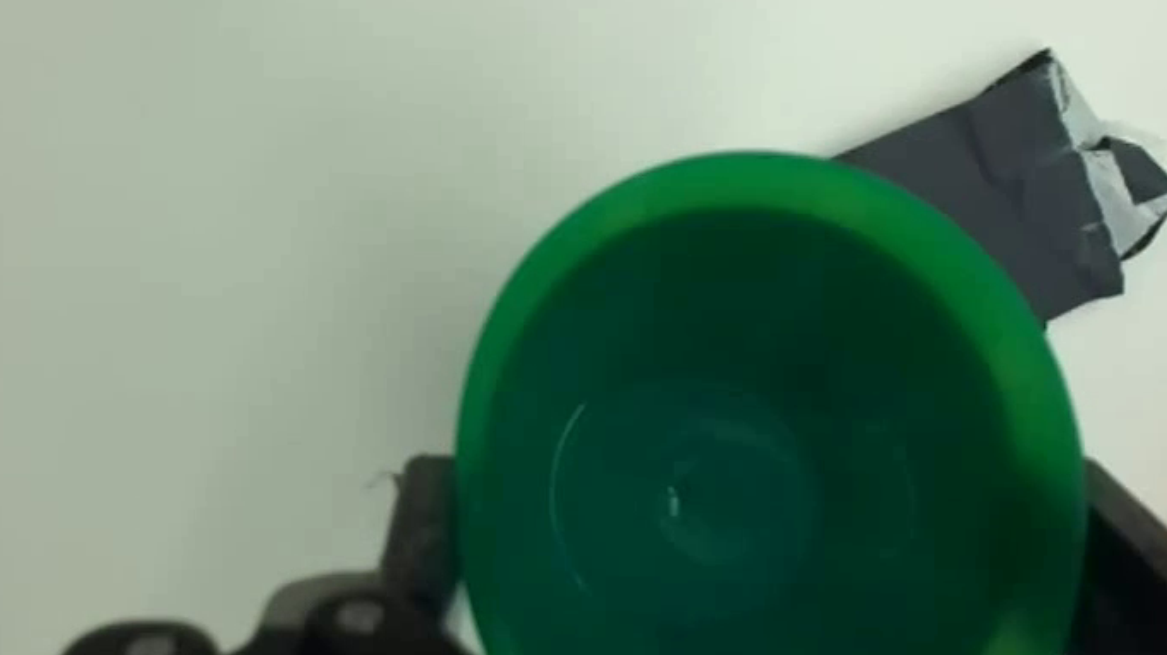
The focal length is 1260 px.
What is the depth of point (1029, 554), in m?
0.150
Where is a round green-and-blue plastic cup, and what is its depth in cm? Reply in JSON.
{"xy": [774, 510], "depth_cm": 18.1}
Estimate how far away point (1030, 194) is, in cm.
26.0
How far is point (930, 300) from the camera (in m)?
0.156
